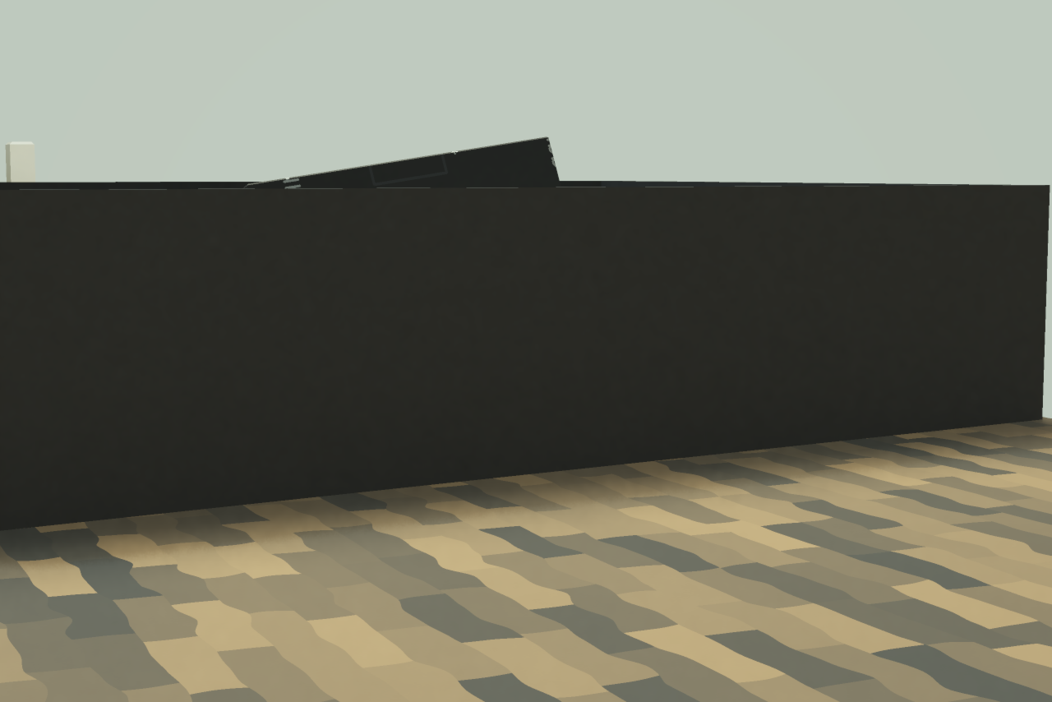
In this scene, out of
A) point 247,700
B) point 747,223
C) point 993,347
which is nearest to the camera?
point 247,700

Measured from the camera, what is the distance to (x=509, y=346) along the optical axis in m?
0.717

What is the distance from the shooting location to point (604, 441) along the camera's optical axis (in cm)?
74.7

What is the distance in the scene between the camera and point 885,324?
0.827m

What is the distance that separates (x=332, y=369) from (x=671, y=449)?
0.559 ft

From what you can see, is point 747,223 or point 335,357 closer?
point 335,357

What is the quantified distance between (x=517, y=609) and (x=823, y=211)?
35.7cm

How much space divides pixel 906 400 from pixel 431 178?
299 millimetres

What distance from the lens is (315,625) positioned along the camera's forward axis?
1.592 feet

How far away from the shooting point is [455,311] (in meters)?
0.702

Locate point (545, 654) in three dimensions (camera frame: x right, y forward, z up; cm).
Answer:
(0.5, 45.7, -8.0)

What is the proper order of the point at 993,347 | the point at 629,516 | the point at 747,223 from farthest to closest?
the point at 993,347 → the point at 747,223 → the point at 629,516

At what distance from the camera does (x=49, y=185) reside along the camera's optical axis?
100.3 centimetres

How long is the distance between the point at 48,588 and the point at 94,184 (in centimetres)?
52.8

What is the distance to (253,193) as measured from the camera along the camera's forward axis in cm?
65.2

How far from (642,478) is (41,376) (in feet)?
0.813

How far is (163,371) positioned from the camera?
2.097 ft

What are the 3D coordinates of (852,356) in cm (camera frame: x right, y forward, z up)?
(15.4, 81.8, -0.3)

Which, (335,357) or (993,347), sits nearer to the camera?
(335,357)

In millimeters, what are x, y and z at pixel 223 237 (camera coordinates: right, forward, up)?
(-113, 647, 42)

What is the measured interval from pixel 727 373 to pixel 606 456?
0.240 ft

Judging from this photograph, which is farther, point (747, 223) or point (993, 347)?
point (993, 347)

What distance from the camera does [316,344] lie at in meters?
0.671
